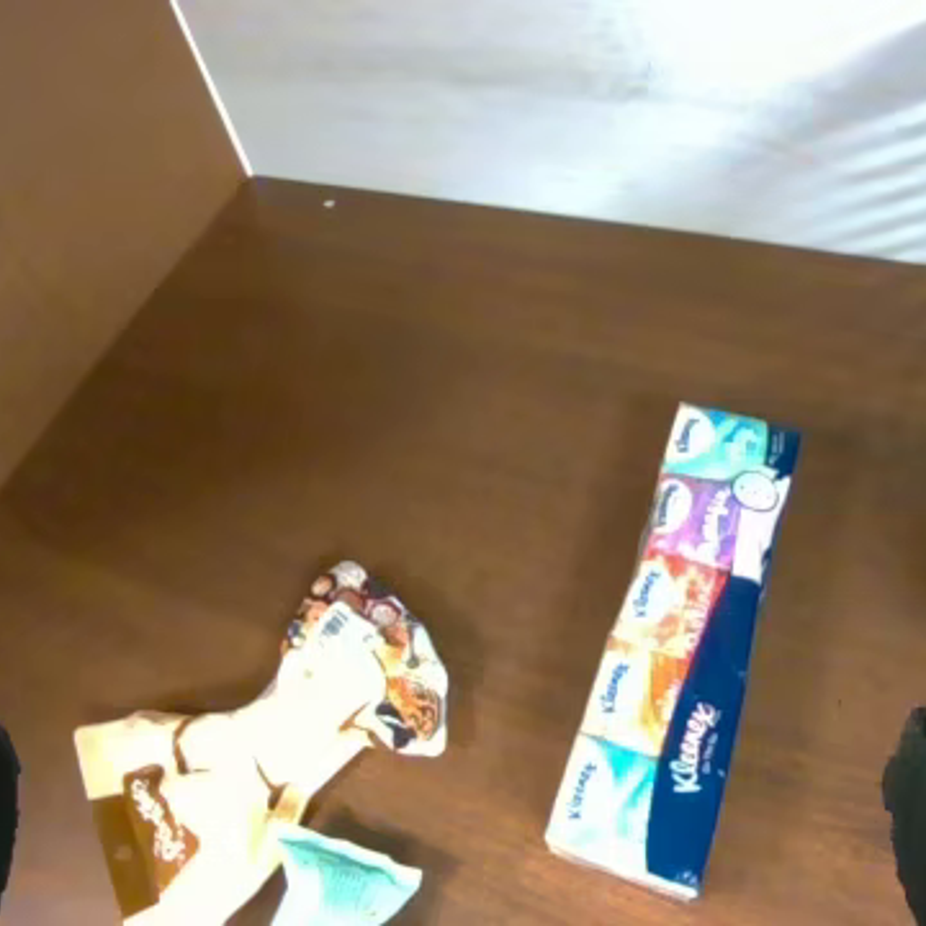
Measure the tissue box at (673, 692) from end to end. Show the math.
Real size ≈ 26.2 cm
Edge pixels: (619, 874), (755, 421)
Apparent size = √((755 − 619)² + (874 − 421)²) = 473 px
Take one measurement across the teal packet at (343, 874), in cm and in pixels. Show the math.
Real size ≈ 6.9 cm
Edge pixels: (286, 874), (420, 874)
Apparent size = 420 − 286 = 134 px
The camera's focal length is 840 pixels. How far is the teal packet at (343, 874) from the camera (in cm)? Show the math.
Depth = focal length × real size ÷ apparent size = 840 × 6.9 ÷ 134 = 43.3 cm
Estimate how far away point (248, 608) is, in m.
0.557
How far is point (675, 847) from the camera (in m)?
0.384
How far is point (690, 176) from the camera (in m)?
0.646
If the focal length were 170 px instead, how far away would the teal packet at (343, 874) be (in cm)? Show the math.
Depth = focal length × real size ÷ apparent size = 170 × 6.9 ÷ 134 = 8.8 cm
